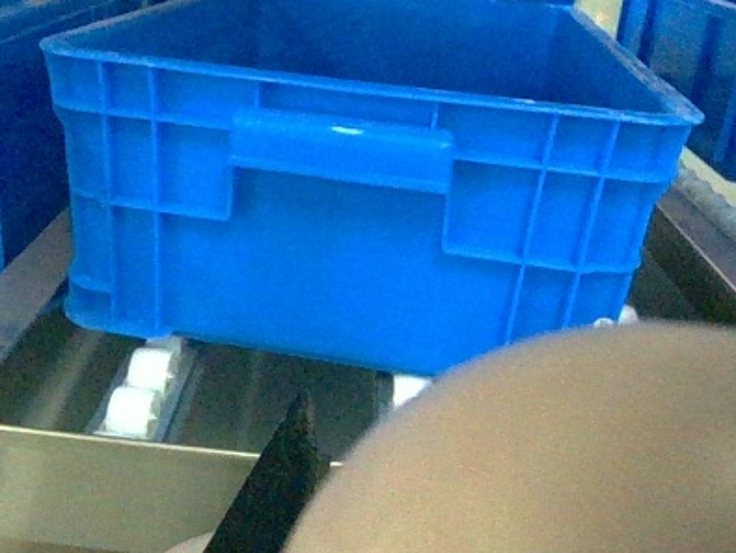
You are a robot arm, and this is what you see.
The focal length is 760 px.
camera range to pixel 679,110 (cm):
35.3
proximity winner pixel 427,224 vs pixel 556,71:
pixel 427,224
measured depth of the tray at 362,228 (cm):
38.8
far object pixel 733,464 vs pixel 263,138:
pixel 263,138
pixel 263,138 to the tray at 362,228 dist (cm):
7.4
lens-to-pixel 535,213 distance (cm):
36.5
